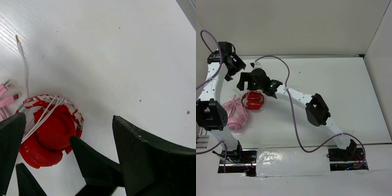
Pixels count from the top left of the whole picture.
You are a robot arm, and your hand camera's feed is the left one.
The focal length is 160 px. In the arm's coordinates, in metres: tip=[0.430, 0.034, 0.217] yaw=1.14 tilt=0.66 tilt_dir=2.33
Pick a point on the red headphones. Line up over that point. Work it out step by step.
Red headphones: pixel (50, 135)
Spot straight below the gripper: (46, 82)
Error right in the image ≈ -0.001 m
Error up in the image ≈ -0.091 m
Image right, in the arm's axes = (cos(yaw), sin(yaw)) = (cos(1.14), sin(1.14)) = (0.418, 0.909)
Image up, in the arm's axes = (-sin(yaw), cos(yaw)) = (-0.909, 0.418)
Move = error right × image right + error up × image up = -0.001 × (0.418, 0.909) + (-0.091) × (-0.909, 0.418) = (0.082, -0.039) m
Goal = tip + move = (0.430, 0.034) + (0.082, -0.039) = (0.512, -0.005) m
Length of the move = √(0.082² + (-0.039)²) = 0.091 m
Lined up already (within 0.02 m)? 0.091 ≥ 0.02, so no
